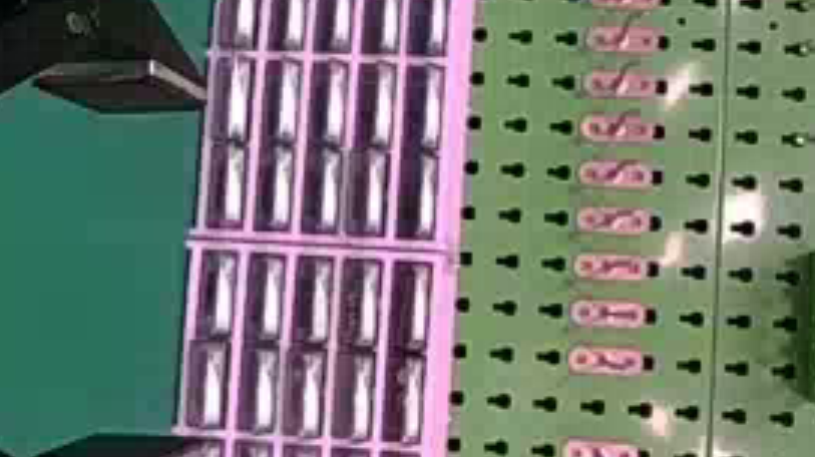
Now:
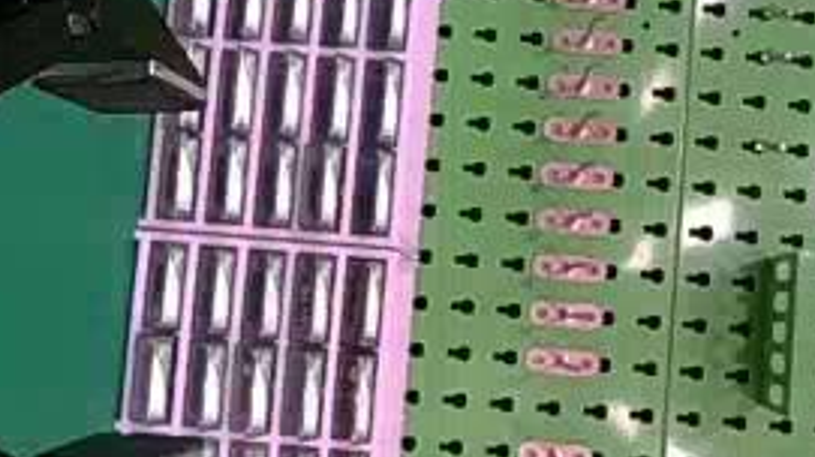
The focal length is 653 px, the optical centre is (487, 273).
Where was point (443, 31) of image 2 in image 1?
[478, 35]
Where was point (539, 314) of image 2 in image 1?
[581, 313]
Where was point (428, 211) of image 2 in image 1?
[468, 214]
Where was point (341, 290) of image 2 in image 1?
[388, 293]
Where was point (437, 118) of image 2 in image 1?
[475, 121]
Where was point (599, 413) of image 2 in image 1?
[644, 411]
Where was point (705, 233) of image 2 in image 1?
[746, 227]
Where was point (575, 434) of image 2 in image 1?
[621, 433]
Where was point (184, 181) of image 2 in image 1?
[233, 192]
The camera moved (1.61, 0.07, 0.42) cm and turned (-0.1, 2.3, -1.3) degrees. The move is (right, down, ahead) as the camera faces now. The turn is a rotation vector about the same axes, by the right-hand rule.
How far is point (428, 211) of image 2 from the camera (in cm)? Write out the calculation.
Same point in image 1: (468, 214)
Lens distortion: small
With the camera's turn undone = (468, 214) rotated by (0.1, -2.3, 1.3) degrees = (443, 212)
Shift in x = 443 - 428 = 15 px
Pixels from centre = 443 - 487 = -44 px
Depth = (focal length * move right - pixels from centre * move ahead) / shift = (653 * 1.61 - (-44) * 0.42) / 15 = (1051.33 - (-18.48)) / 15 = 1069.81 / 15 = 71.3 cm
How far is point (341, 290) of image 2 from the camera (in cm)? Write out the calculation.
Same point in image 1: (388, 293)
Lens distortion: small
With the camera's turn undone = (388, 293) rotated by (0.1, -2.3, 1.3) degrees = (361, 289)
Shift in x = 361 - 341 = 20 px
Pixels from centre = 361 - 487 = -126 px
Depth = (focal length * move right - pixels from centre * move ahead) / shift = (653 * 1.61 - (-126) * 0.42) / 20 = (1051.33 - (-52.92)) / 20 = 1104.25 / 20 = 55.2 cm
